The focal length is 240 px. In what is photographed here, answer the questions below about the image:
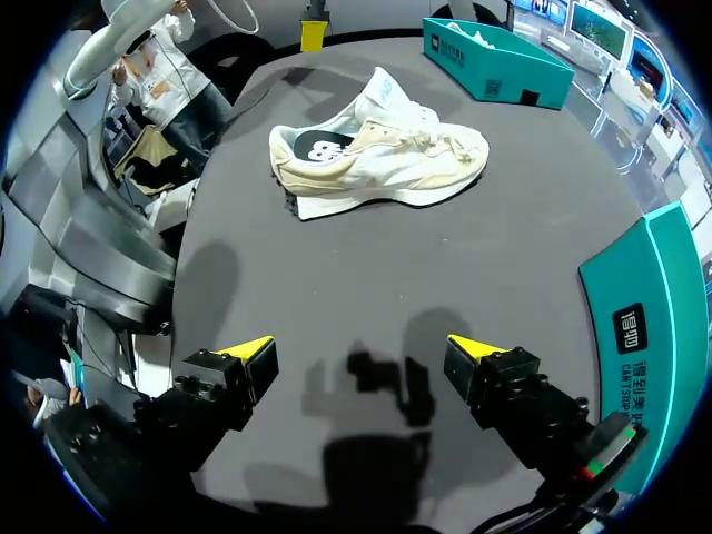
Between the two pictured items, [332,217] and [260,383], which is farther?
[332,217]

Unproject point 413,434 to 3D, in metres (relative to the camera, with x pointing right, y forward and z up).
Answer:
(0.054, 0.188, -0.185)

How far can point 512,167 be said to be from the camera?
12.05 inches

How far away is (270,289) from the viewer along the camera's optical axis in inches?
10.91

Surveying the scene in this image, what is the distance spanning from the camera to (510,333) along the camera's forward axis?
215mm

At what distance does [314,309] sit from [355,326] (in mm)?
51

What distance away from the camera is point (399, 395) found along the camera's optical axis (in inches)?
8.24

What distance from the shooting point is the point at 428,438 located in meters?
0.183

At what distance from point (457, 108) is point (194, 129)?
1196 mm

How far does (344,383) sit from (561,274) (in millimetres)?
303

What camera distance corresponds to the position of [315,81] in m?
0.505

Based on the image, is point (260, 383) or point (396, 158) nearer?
point (260, 383)

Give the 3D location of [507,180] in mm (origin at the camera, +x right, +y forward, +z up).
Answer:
(223, 296, 114)

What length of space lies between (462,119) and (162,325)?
1.025 meters

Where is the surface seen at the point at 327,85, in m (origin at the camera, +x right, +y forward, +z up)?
(-0.085, 0.484, 0.436)

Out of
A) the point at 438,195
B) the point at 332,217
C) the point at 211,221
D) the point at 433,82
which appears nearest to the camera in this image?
the point at 438,195

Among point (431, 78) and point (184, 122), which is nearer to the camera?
point (431, 78)

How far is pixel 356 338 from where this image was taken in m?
0.240

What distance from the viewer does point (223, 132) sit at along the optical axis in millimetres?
469

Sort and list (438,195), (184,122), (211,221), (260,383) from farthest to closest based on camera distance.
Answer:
(184,122) > (211,221) > (438,195) > (260,383)

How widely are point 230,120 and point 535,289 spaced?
0.746m

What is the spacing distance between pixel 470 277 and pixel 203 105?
1329mm

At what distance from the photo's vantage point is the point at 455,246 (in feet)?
0.877
